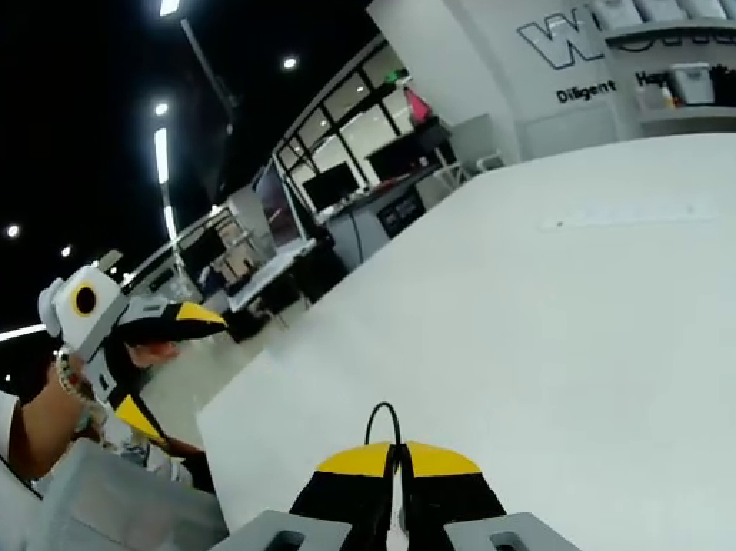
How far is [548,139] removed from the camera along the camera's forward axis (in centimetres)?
90.3

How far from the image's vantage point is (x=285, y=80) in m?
3.029

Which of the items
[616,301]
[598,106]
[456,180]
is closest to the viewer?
[616,301]

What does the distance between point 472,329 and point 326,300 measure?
0.408 meters

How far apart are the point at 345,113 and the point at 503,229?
12.907ft

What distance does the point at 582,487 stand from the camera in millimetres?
109

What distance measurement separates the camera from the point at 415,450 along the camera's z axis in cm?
9.0

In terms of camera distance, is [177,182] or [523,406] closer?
[523,406]

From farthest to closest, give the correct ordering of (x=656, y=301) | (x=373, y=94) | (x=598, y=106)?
(x=373, y=94), (x=598, y=106), (x=656, y=301)

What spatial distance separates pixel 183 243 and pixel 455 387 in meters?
5.661

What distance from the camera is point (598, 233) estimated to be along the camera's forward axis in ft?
1.050

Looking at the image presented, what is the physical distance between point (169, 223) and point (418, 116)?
13.735 ft

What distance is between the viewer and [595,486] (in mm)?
104

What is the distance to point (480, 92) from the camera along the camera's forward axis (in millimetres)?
1857

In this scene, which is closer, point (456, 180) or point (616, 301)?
point (616, 301)

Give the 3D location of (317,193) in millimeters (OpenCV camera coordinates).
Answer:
(-467, -754, 2687)

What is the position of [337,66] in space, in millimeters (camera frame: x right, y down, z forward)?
(-431, -2566, 3052)

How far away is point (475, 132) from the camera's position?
2063 mm

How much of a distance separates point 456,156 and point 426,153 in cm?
26.2

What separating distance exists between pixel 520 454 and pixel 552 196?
1.755 ft

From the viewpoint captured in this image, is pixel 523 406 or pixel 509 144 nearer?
pixel 523 406

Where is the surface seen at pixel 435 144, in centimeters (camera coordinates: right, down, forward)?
(52.4, -107.4, 226.0)

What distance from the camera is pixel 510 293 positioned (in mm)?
325
